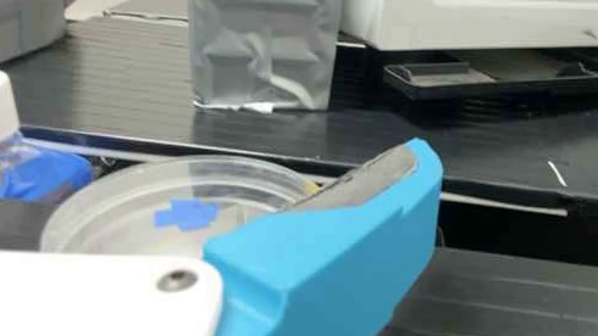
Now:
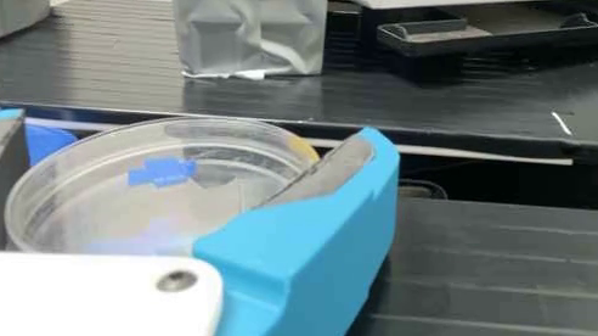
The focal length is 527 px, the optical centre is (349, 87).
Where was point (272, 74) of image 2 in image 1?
[280, 108]
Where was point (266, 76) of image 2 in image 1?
[274, 109]
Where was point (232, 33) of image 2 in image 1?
[244, 67]
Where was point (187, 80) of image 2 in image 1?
[198, 110]
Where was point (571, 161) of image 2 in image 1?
[566, 212]
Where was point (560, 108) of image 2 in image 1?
[556, 158]
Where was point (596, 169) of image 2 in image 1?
[587, 221]
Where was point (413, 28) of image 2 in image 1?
[418, 70]
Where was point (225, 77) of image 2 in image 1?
[235, 109]
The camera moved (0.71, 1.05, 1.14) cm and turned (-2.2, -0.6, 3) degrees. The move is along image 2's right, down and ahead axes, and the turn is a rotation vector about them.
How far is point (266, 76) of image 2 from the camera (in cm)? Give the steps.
In image 1: (274, 109)
Lens distortion: small
With the camera's turn undone = (274, 109) rotated by (2.2, 0.6, -3) degrees = (280, 92)
Disparity in y = 92 - 76 = 16 px
Pixels from centre = 92 - 87 = 5 px
Depth = (focal length * move down - pixels from centre * move ahead) / disparity = (527 * 1.05 - 5 * 1.14) / 16 = (553.35 - 5.7) / 16 = 547.65 / 16 = 34.2 cm
